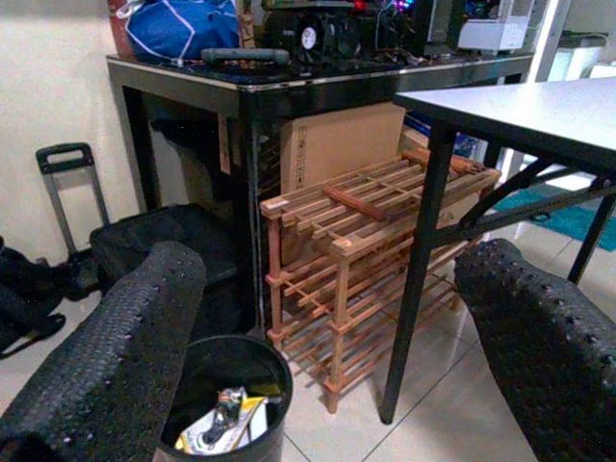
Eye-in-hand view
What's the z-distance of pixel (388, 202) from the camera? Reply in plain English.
It's about 83.4 centimetres away.
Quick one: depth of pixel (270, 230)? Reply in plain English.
Looks like 84.5 centimetres.
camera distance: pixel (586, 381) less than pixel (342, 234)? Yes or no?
yes
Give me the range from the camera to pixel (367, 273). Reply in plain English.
Somewhere near 86.6 centimetres.
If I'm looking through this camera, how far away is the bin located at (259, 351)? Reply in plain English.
Roughly 77.7 centimetres from the viewpoint.
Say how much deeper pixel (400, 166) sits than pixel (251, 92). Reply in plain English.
Just about 30.1 centimetres.
